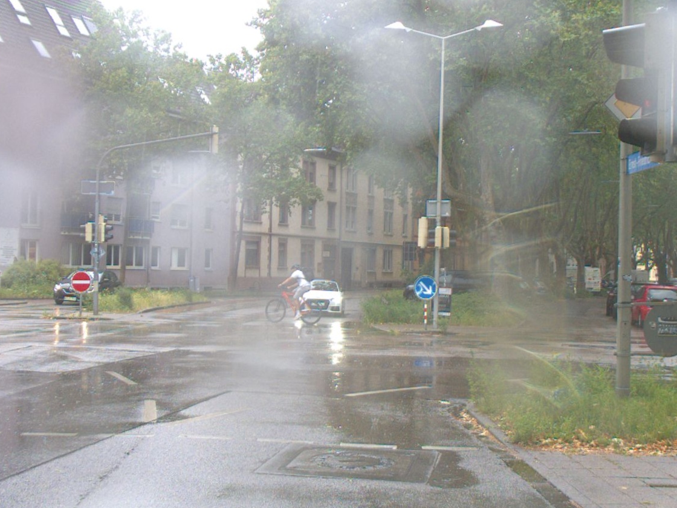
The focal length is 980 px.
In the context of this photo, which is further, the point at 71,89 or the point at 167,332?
the point at 71,89

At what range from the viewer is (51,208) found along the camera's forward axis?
5645 cm

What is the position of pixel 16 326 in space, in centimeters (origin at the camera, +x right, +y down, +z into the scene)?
(-949, 203, 2847)

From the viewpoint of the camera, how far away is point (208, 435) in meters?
8.74

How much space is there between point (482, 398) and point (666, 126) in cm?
485

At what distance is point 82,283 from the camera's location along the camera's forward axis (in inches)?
1145

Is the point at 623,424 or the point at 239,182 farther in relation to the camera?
the point at 239,182

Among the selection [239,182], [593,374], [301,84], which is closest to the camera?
[593,374]

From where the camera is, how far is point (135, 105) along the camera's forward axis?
172 feet

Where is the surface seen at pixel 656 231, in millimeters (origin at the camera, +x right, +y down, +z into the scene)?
(2185, -143, 6769)

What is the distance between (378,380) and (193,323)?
20.5 feet

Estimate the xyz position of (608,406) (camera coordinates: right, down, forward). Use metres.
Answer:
(2.75, 1.49, 10.04)

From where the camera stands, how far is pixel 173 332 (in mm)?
29423

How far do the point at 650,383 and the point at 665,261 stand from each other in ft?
15.2

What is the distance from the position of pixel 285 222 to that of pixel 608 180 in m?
72.4

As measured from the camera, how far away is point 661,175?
22.4ft

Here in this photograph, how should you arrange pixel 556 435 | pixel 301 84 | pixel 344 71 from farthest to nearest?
pixel 301 84
pixel 344 71
pixel 556 435

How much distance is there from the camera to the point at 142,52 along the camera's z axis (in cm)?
5269

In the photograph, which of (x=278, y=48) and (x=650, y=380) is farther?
(x=278, y=48)

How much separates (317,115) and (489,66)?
1036 cm

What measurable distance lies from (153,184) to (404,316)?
3529 cm

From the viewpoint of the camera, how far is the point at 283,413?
10.2 m

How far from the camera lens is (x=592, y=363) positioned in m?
11.3
